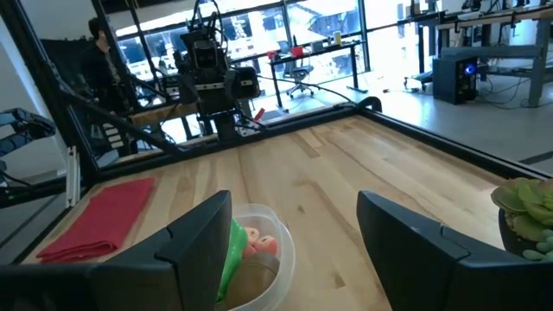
[request] From the jaws, how far left or right is the plant located at (523, 195)?
[reply] right 198 mm
[request] Robot self-check: advance 200 mm in gripper direction; still short of the plant located at (523, 195)?
[reply] nope
